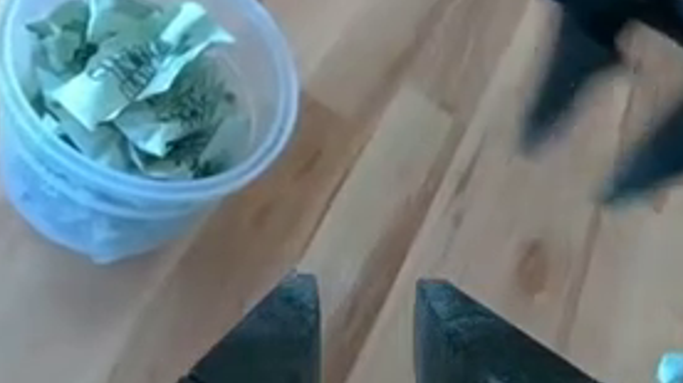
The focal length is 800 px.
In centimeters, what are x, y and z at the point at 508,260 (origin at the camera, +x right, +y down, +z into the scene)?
(8.6, 3.6, 42.0)

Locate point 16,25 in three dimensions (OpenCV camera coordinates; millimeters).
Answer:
(-109, -56, 262)

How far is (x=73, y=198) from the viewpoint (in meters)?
0.261

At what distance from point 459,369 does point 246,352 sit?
0.94 inches

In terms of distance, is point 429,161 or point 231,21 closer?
point 231,21

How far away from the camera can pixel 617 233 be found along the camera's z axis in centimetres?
46.8

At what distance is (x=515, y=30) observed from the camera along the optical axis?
521 millimetres

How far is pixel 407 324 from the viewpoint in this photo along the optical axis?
0.372 m

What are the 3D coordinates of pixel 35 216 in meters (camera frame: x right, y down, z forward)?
(-0.116, 0.009, 0.298)

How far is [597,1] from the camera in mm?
295

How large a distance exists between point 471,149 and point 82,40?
0.240m

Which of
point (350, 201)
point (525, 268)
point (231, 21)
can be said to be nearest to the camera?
point (231, 21)

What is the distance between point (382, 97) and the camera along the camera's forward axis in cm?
43.5

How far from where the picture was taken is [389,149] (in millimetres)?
419

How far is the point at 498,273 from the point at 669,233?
14.2cm

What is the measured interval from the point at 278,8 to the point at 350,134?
8.2cm

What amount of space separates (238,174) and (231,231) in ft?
0.304

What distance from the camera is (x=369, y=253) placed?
1.252ft

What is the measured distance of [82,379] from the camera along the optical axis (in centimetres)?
29.4

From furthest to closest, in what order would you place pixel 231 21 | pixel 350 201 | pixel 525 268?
pixel 525 268 → pixel 350 201 → pixel 231 21

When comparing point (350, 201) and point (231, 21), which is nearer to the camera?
point (231, 21)

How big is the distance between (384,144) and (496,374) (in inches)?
13.52
